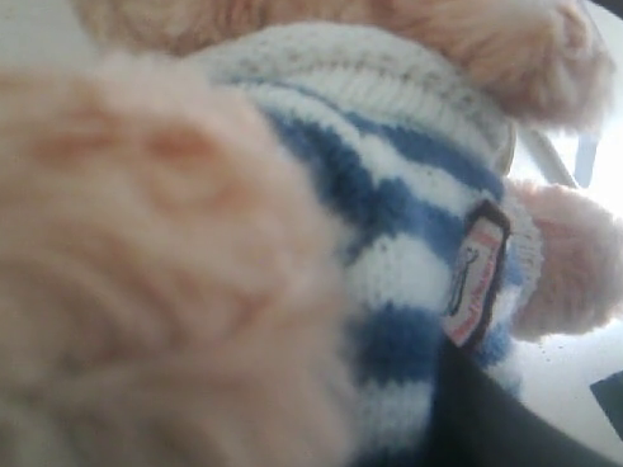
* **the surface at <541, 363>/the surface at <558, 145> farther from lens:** surface at <558, 145>
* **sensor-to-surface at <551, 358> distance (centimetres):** 49.7
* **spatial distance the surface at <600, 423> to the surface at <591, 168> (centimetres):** 26.5
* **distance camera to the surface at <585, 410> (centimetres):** 51.9
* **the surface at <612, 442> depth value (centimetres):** 53.9
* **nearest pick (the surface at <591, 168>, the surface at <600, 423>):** surface at <600, 423>
